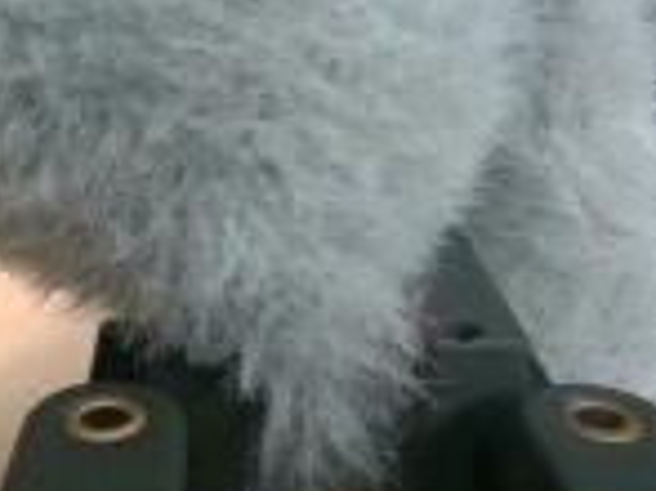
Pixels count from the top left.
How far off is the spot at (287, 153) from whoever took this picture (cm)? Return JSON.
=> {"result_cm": 8.3}
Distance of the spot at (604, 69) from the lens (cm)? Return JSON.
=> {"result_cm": 9.7}
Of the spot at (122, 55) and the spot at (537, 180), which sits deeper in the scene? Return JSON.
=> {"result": "spot at (537, 180)"}
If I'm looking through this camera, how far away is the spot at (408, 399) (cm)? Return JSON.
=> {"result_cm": 8.8}
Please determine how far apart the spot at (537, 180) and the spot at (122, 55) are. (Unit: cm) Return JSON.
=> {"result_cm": 4.4}
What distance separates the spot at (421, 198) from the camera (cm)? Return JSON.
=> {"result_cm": 8.9}
